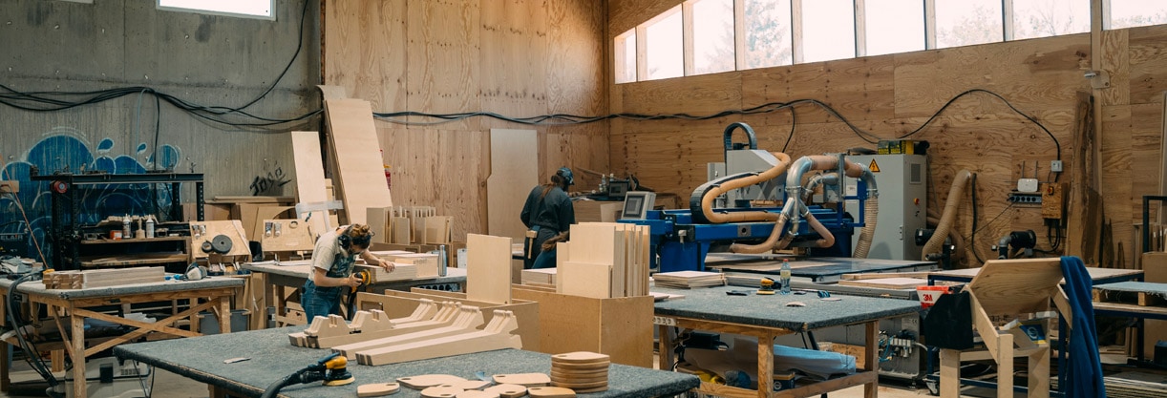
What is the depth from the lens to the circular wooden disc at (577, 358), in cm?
302.0
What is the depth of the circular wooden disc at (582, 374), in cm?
296.7
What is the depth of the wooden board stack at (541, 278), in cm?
510.2
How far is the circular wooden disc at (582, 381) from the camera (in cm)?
296.7
